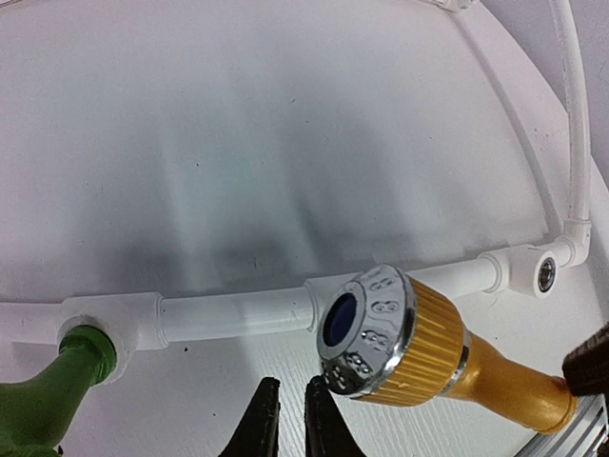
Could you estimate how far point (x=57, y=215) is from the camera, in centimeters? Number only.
19.4
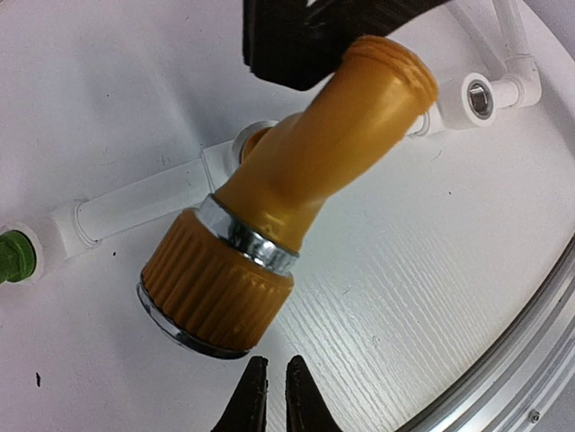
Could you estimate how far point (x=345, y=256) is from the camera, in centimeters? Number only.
19.2
